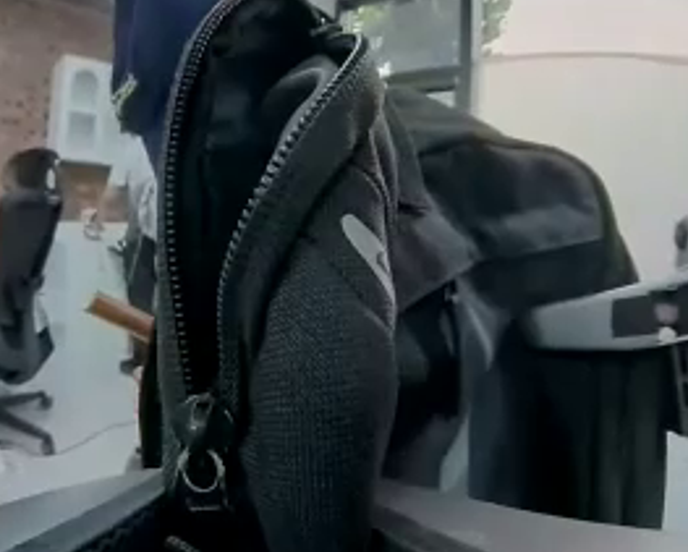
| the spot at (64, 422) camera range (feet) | 4.5 |
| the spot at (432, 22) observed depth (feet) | 7.2 |
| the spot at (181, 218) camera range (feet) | 0.3 |
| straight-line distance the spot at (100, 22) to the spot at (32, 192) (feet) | 6.6 |
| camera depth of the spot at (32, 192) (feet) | 3.2 |
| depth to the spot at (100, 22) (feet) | 6.9 |
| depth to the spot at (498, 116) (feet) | 6.9 |
